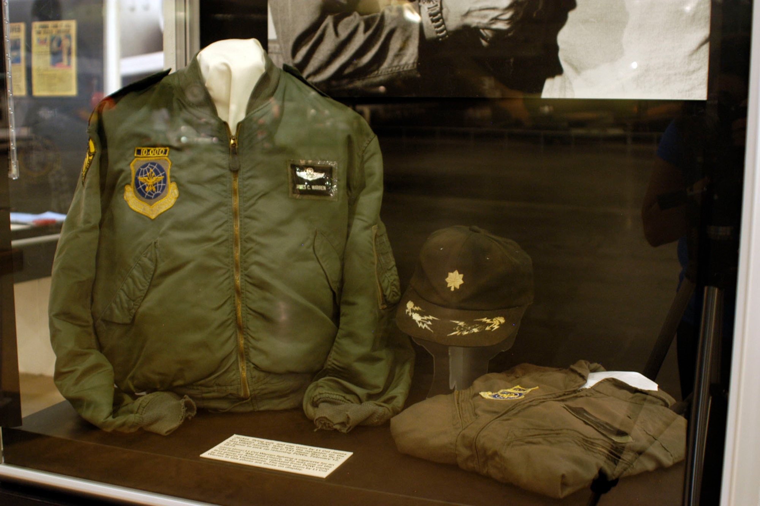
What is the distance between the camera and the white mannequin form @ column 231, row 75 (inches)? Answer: 53.1 in
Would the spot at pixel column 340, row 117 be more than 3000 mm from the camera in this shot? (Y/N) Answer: N
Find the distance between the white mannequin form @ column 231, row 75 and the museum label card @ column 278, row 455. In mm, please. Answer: 566 mm
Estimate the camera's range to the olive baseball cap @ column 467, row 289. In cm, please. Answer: 131.7 cm
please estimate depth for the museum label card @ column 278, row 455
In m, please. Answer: 1.224 m
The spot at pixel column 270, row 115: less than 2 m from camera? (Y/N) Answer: Y
